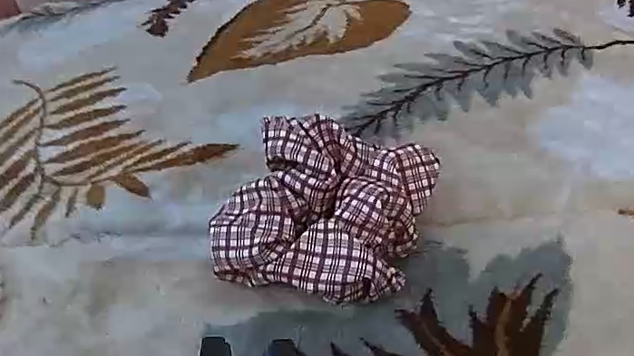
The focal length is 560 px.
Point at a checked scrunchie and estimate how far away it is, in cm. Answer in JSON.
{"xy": [322, 210], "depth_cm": 21.7}
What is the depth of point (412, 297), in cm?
20.7
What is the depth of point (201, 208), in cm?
25.5
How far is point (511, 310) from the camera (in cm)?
19.2
